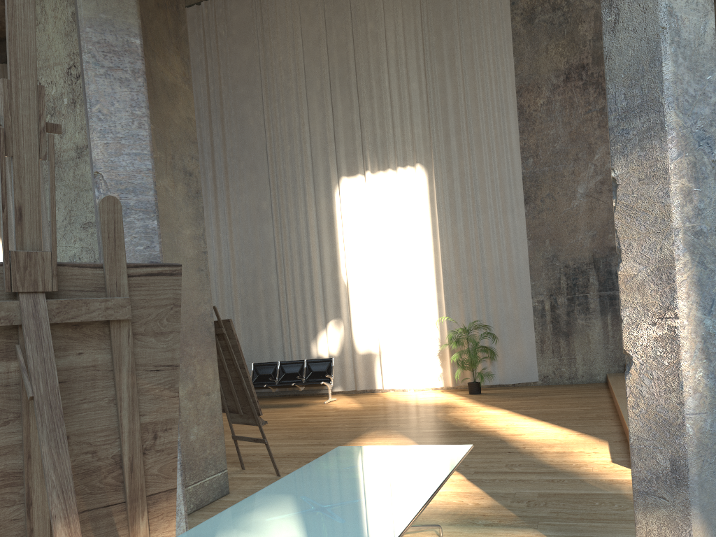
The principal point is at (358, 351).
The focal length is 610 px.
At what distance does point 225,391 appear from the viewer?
606 cm

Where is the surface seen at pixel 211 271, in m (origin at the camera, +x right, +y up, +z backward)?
(-3.26, 1.78, -13.68)

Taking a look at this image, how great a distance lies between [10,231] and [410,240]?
10.5 metres

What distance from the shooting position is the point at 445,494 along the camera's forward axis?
4.81 m

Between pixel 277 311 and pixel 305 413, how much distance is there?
11.6ft

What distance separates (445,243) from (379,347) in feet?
7.98

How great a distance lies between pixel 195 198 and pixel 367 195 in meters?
7.47

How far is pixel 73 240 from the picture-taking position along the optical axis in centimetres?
443

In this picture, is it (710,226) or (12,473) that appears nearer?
(12,473)

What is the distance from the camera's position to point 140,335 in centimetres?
140

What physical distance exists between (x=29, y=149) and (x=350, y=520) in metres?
1.89

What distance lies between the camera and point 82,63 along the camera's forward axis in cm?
337

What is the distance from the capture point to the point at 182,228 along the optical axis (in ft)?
16.4

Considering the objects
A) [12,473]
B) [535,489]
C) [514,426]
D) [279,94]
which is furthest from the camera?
[279,94]

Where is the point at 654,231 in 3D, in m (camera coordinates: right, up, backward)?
(1.23, 0.50, -2.56)

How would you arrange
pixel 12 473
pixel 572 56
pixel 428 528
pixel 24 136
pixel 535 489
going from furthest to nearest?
pixel 572 56 > pixel 535 489 > pixel 428 528 > pixel 12 473 > pixel 24 136

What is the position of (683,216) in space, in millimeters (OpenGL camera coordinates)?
(1310, 544, -2474)

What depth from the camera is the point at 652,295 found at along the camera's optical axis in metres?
2.59

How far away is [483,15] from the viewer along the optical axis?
11.4m

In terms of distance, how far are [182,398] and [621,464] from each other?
3730 mm

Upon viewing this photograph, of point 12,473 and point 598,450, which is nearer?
point 12,473

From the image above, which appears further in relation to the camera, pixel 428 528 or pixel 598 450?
pixel 598 450

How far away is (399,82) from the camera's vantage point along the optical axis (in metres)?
11.9
